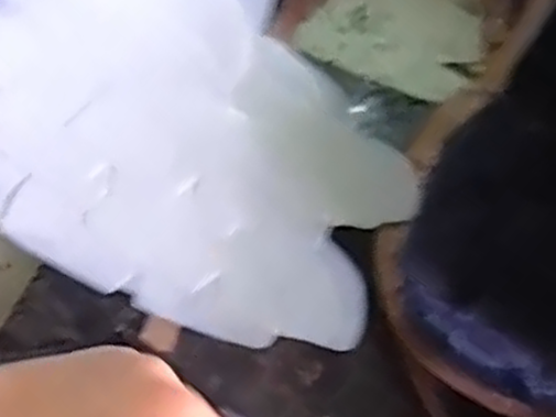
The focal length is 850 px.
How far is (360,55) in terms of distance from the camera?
1.899ft

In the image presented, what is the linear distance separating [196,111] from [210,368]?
0.498ft

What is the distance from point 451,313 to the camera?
0.422m

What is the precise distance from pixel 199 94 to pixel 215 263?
106mm

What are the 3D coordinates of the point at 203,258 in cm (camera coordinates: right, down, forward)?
(-3.9, 2.6, 44.4)

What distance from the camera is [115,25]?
0.494 meters

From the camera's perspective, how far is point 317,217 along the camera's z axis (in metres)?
0.460

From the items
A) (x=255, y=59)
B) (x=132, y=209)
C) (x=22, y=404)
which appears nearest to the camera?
(x=22, y=404)

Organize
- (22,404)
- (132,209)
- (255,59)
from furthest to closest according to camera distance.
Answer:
(255,59) > (132,209) > (22,404)

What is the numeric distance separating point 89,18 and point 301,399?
9.72 inches

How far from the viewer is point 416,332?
42.5 centimetres

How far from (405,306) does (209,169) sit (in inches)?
5.10

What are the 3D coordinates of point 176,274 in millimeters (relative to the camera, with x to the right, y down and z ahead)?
(-53, 34, 437)

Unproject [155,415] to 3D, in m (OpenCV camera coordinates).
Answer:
(-0.029, 0.049, 0.195)

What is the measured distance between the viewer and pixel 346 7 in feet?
1.992

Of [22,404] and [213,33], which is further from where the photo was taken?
[213,33]

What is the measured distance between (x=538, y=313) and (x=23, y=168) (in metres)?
0.271

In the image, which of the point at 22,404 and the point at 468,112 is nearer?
the point at 22,404

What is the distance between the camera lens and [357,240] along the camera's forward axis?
0.454 metres

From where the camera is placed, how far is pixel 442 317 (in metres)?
0.423

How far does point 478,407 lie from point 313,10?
300 millimetres

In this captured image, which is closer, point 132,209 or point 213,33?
point 132,209

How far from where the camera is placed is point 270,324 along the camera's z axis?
0.425m
